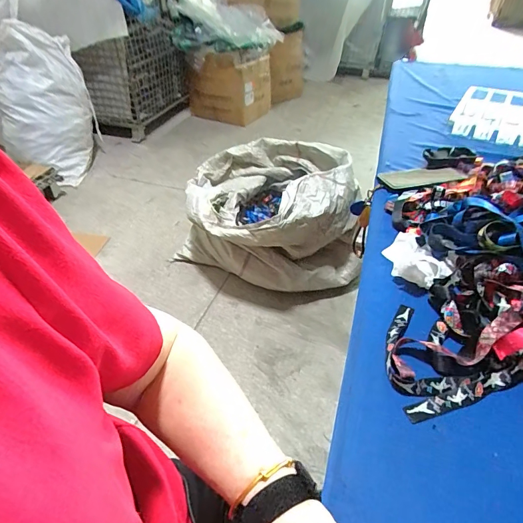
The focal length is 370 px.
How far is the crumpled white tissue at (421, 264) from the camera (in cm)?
56.5
